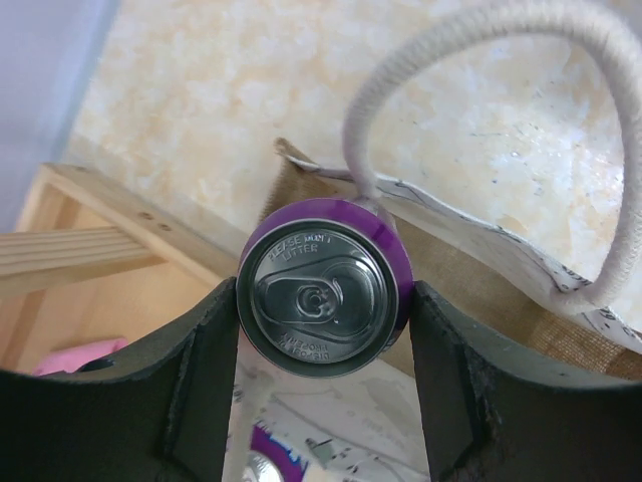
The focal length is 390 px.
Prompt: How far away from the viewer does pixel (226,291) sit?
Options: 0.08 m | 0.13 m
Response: 0.13 m

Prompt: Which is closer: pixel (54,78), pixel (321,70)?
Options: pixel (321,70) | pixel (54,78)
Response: pixel (321,70)

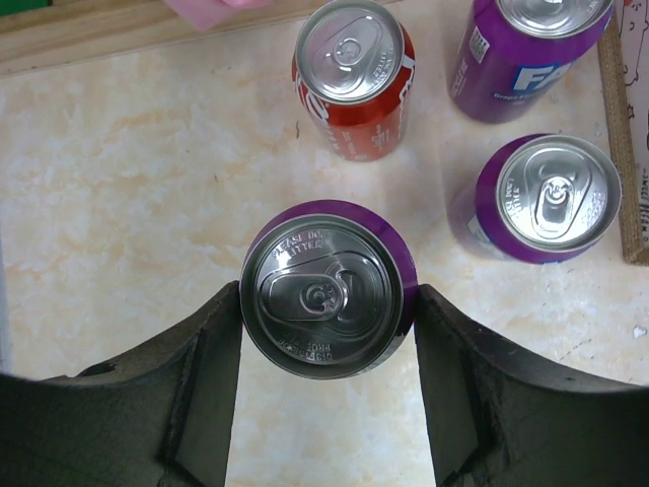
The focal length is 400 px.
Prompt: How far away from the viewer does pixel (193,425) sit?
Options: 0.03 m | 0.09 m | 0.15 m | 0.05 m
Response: 0.09 m

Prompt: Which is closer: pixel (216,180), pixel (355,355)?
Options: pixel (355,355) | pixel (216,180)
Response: pixel (355,355)

